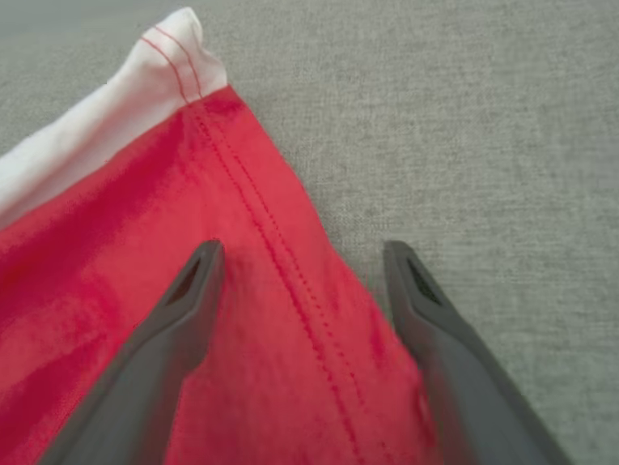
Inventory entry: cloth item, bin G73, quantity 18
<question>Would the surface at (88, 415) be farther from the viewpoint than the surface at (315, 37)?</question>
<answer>No.</answer>
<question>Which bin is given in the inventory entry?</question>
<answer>G73</answer>
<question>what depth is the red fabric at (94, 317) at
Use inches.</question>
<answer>Looks like 4.5 inches.</answer>
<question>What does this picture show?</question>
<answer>A red cloth with a white band along one edge lies on a grey woven-looking surface, with two dark gripper fingers in front of it.</answer>
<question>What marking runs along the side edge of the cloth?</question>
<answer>Two lines of stitching</answer>
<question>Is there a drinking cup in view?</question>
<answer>No, there isn't.</answer>
